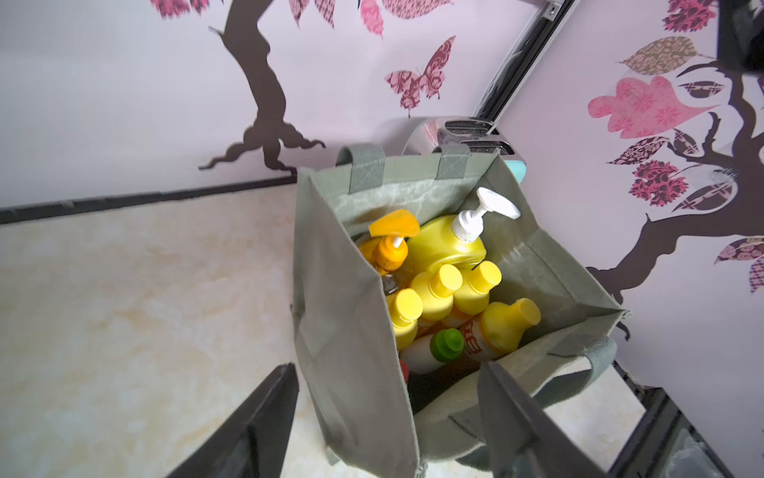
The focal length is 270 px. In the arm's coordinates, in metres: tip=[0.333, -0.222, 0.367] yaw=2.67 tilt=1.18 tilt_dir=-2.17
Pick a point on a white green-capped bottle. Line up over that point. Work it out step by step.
White green-capped bottle: pixel (444, 345)
Going straight down, the gripper lands at: (310, 441)
Gap right in the picture ~ 0.118 m
Gap up in the picture ~ 0.072 m
Picture right, in the arm's axes = (cos(yaw), sin(yaw)) = (cos(2.67), sin(2.67)) = (-0.891, 0.454)
Picture up, in the arm's axes = (-sin(yaw), cos(yaw)) = (-0.454, -0.891)
Move = gap right * picture right + gap up * picture up = 0.118 * (-0.891, 0.454) + 0.072 * (-0.454, -0.891) = (-0.138, -0.011) m
Goal = tip + move = (0.333, -0.222) + (-0.138, -0.011) = (0.195, -0.233) m
Length of the move = sqrt((-0.138)**2 + (-0.011)**2) = 0.138 m
Lined up before moving (within 0.02 m)? 0.138 >= 0.02, so no
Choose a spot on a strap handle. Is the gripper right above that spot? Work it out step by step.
Strap handle: pixel (599, 361)
Going straight down, the gripper lands at: (310, 441)
Gap right in the picture ~ 0.188 m
Gap up in the picture ~ 0.034 m
Picture right, in the arm's axes = (cos(yaw), sin(yaw)) = (cos(2.67), sin(2.67)) = (-0.891, 0.454)
Picture up, in the arm's axes = (-sin(yaw), cos(yaw)) = (-0.454, -0.891)
Move = gap right * picture right + gap up * picture up = 0.188 * (-0.891, 0.454) + 0.034 * (-0.454, -0.891) = (-0.183, 0.055) m
Goal = tip + move = (0.333, -0.222) + (-0.183, 0.055) = (0.150, -0.167) m
Length of the move = sqrt((-0.183)**2 + 0.055**2) = 0.191 m
Lined up (within 0.02 m)? 0.191 >= 0.02, so no
